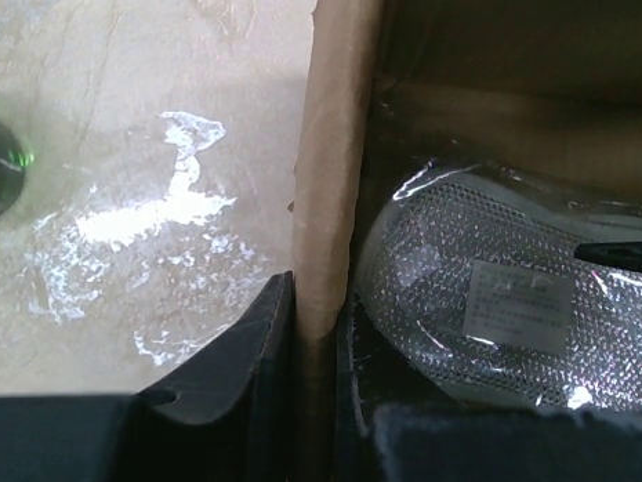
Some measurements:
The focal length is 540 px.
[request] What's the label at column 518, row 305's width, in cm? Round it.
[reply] About 3 cm across.
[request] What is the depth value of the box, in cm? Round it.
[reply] That's 19 cm.
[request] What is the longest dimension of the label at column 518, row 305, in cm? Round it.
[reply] About 4 cm, I think.
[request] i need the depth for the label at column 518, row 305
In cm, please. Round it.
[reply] Around 22 cm.
